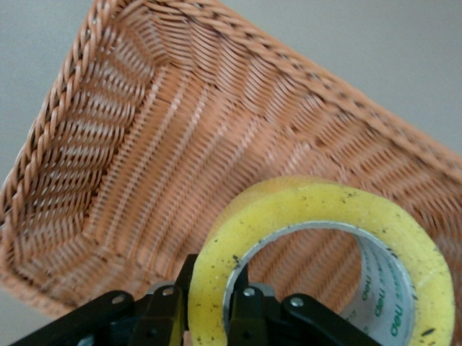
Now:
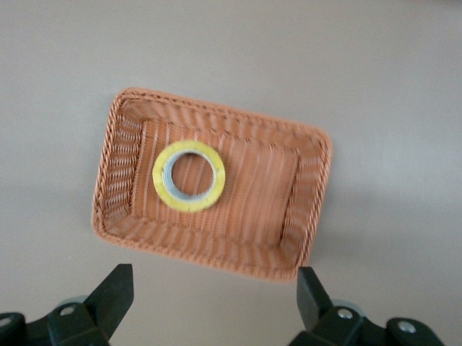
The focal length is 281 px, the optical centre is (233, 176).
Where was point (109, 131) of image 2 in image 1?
[77, 57]
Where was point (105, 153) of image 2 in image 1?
[53, 105]
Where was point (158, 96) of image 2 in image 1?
[214, 15]
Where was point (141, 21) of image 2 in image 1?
out of view
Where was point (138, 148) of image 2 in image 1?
[133, 115]
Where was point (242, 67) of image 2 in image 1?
[386, 24]
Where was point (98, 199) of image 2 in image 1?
[11, 199]
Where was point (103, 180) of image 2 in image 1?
[33, 161]
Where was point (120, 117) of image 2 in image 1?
[114, 35]
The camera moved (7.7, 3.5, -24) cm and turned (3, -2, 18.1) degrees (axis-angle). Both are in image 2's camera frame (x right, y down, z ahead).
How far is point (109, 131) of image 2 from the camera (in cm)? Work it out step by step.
In image 1: (77, 57)
Lens distortion: small
Corrected for the turn = (77, 57) rotated by (-3, 2, -18.1) degrees = (66, 126)
Shift in x = 66 − 109 = -43 px
Pixels from centre = 66 − 233 = -167 px
Depth = (focal length × move right − pixels from centre × move ahead) / shift = (281 × 7.7 − (-167) × (-24)) / (-43) = (2163.7 − 4008) / (-43) = -1844.3 / (-43) = 42.9 cm
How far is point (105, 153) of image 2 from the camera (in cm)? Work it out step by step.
In image 1: (53, 105)
Lens distortion: small
Corrected for the turn = (53, 105) rotated by (-3, 2, -18.1) degrees = (57, 178)
Shift in x = 57 − 105 = -48 px
Pixels from centre = 57 − 233 = -176 px
Depth = (focal length × move right − pixels from centre × move ahead) / shift = (281 × 7.7 − (-176) × (-24)) / (-48) = (2163.7 − 4224) / (-48) = -2060.3 / (-48) = 42.9 cm
